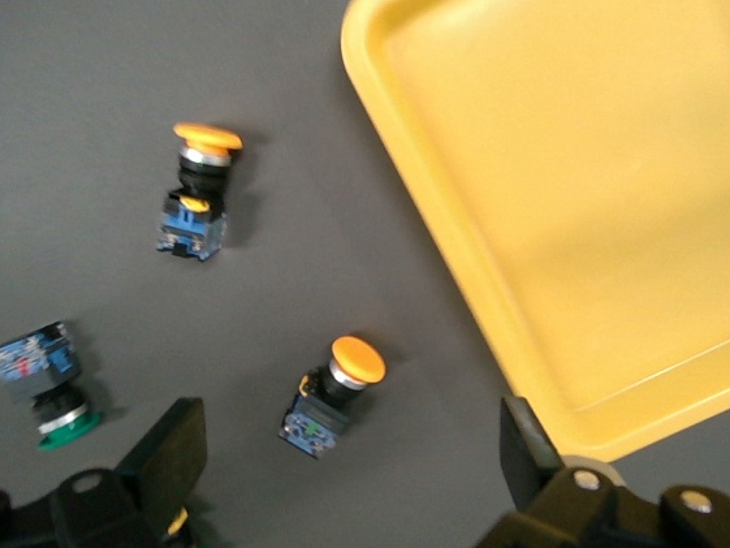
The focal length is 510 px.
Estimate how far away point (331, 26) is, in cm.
30.5
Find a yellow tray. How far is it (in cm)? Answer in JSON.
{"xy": [573, 86], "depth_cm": 30.8}
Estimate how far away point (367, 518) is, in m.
0.38
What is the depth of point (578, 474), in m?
0.10
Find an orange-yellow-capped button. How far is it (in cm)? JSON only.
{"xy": [359, 359], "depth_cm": 33.3}
